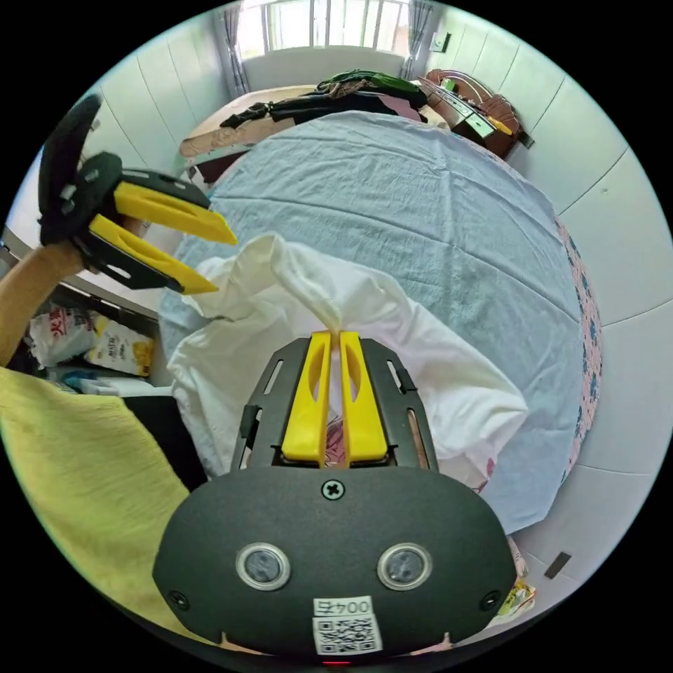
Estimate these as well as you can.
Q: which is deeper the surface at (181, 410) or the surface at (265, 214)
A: The surface at (265, 214)
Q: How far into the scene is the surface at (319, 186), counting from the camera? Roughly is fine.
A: Around 29 cm
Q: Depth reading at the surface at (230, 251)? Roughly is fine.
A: Around 26 cm
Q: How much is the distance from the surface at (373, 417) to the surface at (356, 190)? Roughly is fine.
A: Around 38 cm
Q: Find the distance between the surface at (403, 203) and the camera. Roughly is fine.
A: Around 29 cm
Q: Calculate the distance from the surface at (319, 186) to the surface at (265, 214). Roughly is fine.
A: Around 11 cm
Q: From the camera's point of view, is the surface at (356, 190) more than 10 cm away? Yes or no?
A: Yes
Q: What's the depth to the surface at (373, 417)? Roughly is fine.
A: Around 7 cm
